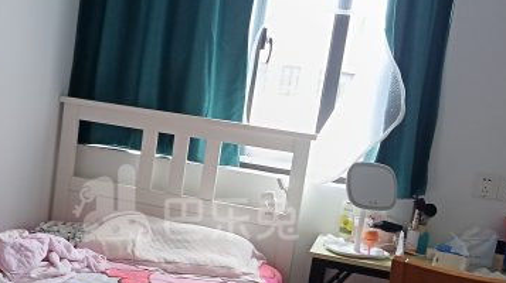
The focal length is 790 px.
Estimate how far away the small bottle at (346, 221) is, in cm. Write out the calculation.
Opposite edges: (348, 202), (344, 236)
Real size ≈ 12.8 cm
Size in the image = sqrt((348 - 344)^2 + (236 - 202)^2) = 34 px
Depth = focal length * real size / size in the image = 790 * 12.8 / 34 = 297.4 cm
